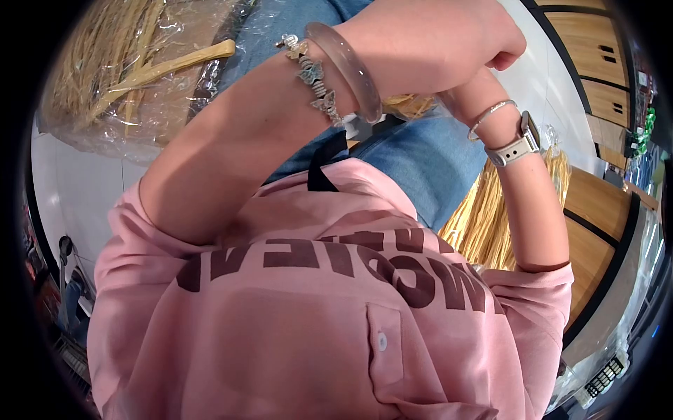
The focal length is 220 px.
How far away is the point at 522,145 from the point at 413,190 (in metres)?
0.24

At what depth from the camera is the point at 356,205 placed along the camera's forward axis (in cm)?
22.0

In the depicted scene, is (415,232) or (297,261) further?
(415,232)

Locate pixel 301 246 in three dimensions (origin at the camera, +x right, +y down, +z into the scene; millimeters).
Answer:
(-30, 23, 128)

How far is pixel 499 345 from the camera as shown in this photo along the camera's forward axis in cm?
11.9

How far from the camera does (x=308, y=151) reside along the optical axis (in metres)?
0.28

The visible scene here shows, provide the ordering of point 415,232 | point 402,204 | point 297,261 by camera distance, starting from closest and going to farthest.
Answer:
point 297,261, point 415,232, point 402,204

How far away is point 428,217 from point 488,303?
0.23 metres

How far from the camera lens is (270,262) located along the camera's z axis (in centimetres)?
10.7

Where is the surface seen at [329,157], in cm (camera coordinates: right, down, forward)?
(-3.0, -7.2, 29.7)

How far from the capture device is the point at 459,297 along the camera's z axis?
0.443 feet

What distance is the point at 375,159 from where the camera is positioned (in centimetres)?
37.3

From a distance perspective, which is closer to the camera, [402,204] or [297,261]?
[297,261]

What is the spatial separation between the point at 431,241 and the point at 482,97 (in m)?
0.14

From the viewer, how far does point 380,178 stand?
32.6 cm

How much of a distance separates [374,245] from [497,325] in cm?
13.5

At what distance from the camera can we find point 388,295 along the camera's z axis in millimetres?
120

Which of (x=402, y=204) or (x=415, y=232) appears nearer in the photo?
(x=415, y=232)

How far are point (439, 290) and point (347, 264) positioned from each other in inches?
2.74

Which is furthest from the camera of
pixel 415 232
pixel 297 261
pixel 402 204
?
pixel 402 204

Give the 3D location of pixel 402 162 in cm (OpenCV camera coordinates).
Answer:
(8.9, -7.9, 36.1)

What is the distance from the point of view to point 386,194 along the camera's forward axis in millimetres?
330

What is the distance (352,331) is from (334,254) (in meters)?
0.05
